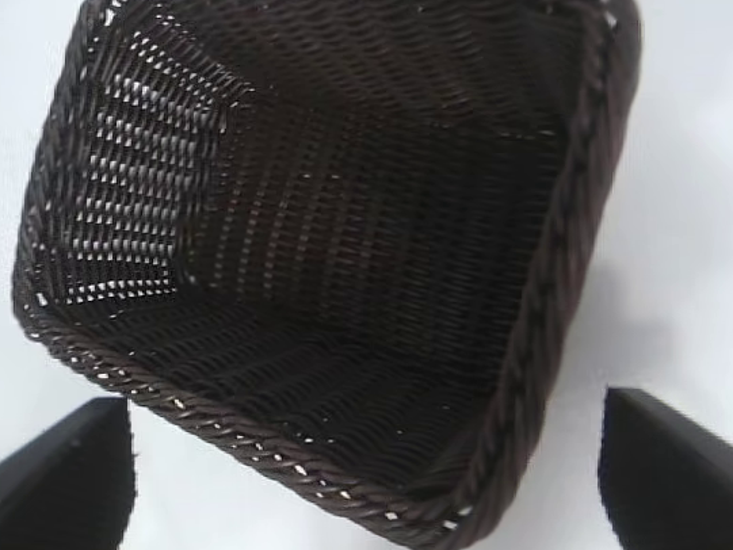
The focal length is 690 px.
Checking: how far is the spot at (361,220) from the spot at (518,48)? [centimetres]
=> 13.1 cm.
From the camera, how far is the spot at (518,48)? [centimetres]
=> 25.9 cm.
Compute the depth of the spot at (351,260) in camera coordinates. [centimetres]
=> 35.9 cm.
